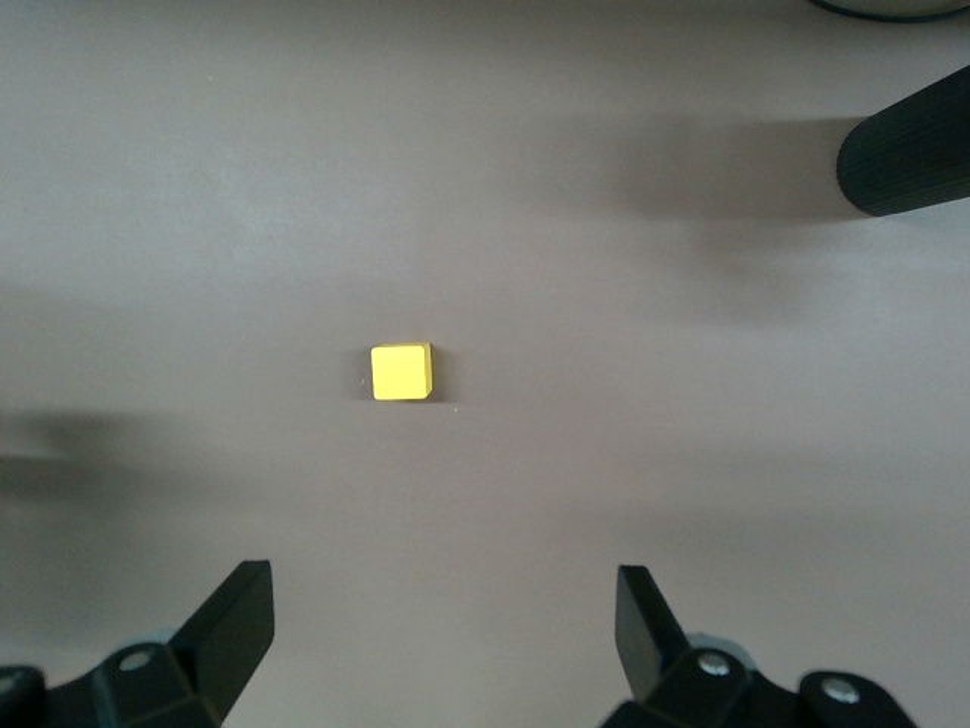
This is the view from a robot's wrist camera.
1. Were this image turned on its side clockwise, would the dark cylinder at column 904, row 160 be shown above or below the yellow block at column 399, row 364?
below
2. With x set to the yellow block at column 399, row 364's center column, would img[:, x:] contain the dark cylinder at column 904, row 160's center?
yes
